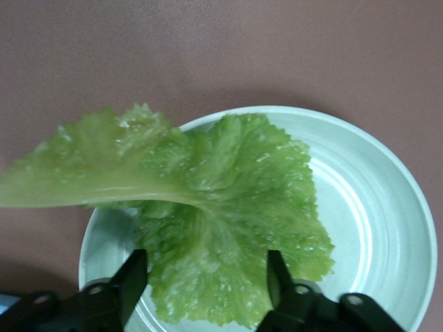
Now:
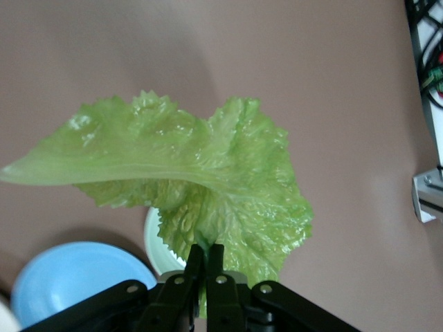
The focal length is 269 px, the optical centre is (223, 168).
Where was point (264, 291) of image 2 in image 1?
on the gripper
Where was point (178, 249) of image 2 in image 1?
moved
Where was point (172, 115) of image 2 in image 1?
moved
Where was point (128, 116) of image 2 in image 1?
moved
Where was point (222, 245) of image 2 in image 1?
moved
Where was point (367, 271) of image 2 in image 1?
out of view
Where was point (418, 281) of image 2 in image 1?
out of view
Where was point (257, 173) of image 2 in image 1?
moved
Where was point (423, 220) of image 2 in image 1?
out of view
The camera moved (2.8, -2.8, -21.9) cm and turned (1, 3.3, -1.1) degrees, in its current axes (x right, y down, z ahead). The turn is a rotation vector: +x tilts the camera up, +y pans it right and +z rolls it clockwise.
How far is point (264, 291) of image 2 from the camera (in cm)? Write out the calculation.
In image 1: it moves with the camera, so can't triangulate
Estimated depth ≈ 11.0 cm
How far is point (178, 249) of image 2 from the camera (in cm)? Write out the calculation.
In image 1: it moved, so can't triangulate
Estimated depth ≈ 15.8 cm
